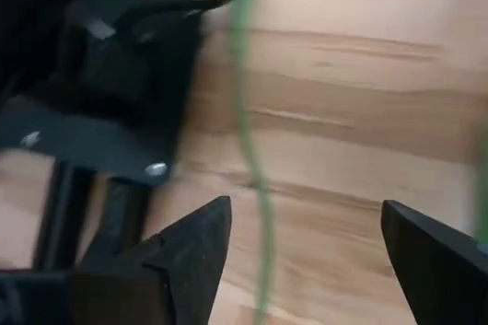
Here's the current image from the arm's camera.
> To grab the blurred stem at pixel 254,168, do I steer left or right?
left
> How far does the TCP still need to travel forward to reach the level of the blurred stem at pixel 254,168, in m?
0.093
